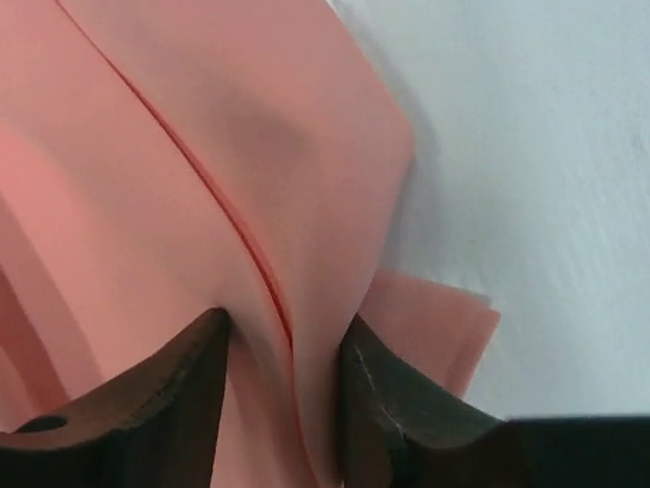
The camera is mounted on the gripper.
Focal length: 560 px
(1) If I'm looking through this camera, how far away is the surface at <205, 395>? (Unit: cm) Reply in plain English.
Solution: Looks like 11.5 centimetres.
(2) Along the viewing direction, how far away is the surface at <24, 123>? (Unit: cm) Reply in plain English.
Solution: 13.2 centimetres from the camera.
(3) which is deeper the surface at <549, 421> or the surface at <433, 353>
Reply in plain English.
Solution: It's the surface at <433, 353>.
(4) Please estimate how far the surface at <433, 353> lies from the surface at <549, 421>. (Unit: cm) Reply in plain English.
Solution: Somewhere around 11.4 centimetres.
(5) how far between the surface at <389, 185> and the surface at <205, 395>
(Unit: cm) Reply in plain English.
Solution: About 6.4 centimetres apart.
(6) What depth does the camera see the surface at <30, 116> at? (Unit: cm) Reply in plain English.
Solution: 13.1 centimetres from the camera.
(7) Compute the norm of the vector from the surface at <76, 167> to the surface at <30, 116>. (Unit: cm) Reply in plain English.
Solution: Approximately 1.6 centimetres.
